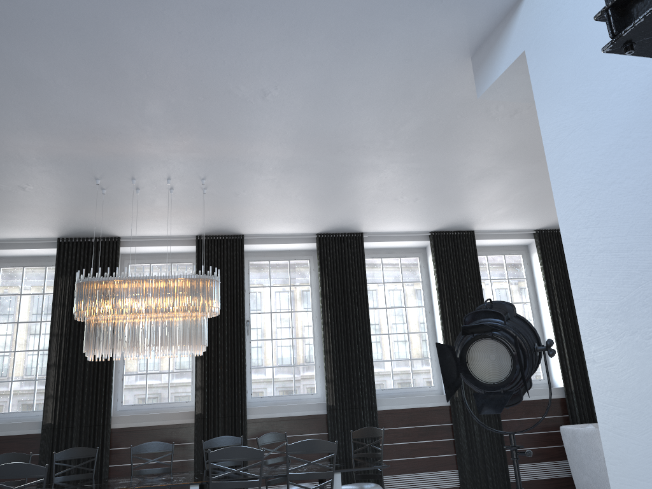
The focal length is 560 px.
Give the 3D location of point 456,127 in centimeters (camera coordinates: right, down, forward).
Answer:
(108, -78, 466)

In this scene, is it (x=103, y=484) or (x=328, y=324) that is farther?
(x=328, y=324)

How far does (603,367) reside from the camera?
2.50 m

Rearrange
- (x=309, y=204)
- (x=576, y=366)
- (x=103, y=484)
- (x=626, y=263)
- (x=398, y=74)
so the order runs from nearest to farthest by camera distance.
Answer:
(x=626, y=263), (x=398, y=74), (x=103, y=484), (x=309, y=204), (x=576, y=366)

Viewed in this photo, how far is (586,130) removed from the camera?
2.63m

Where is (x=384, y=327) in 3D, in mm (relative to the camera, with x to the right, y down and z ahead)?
(786, 1411, 7528)

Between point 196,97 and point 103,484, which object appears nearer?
point 196,97

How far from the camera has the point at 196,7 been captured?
308cm

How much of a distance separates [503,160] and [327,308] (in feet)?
9.50

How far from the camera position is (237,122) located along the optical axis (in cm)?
435

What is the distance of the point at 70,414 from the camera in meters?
6.26

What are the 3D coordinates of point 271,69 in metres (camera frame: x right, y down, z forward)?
(-0.36, -1.00, 3.69)

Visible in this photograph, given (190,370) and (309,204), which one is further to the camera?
(190,370)

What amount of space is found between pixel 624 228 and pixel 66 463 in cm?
608

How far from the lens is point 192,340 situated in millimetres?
4930

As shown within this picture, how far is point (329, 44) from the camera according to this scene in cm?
347

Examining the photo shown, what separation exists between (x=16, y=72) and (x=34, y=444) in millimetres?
4475

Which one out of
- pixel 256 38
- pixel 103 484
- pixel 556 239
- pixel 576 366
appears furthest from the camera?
pixel 556 239

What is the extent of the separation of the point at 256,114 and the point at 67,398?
13.8 feet

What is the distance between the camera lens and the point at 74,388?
20.9 ft

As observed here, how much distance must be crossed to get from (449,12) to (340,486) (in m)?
3.61

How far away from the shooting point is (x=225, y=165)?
5.11m

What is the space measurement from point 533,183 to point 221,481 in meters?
4.23
